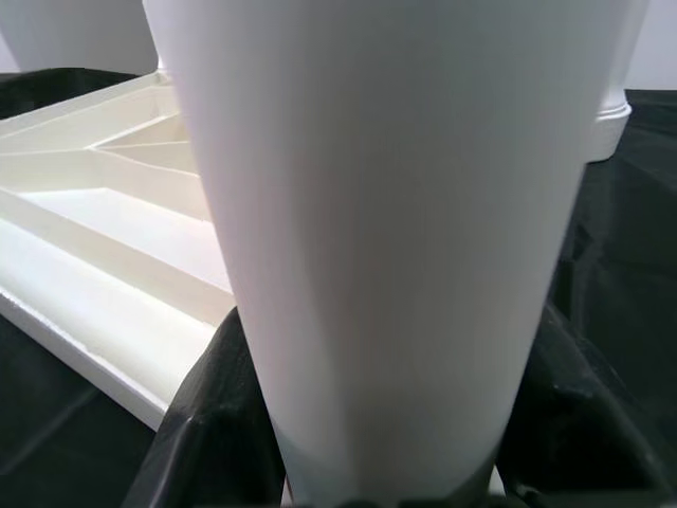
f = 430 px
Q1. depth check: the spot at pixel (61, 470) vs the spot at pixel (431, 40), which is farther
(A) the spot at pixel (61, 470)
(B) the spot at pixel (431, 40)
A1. A

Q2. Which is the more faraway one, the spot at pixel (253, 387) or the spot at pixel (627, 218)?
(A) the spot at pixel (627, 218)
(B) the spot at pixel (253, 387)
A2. A

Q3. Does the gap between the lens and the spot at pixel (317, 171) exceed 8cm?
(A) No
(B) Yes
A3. A

